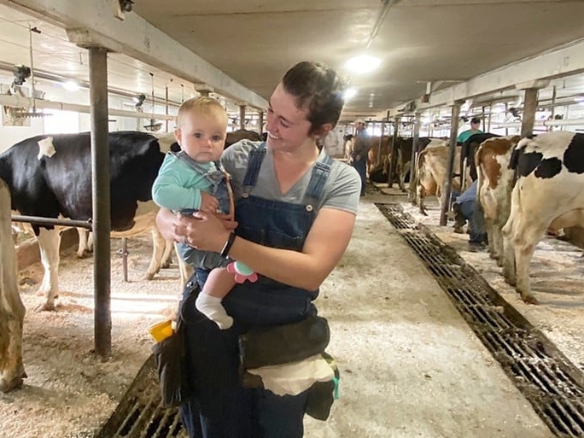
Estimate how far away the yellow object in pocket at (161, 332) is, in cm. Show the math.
Edge pixels: (150, 335), (173, 321)
Actual span ≈ 8.7 cm
Span in pixels = √((173 - 150)² + (335 - 321)²) = 27 px
Focal length ≈ 470 px
Distance from the camera = focal length × actual span / span in pixels = 470 × 8.7 / 27 = 151.4 cm
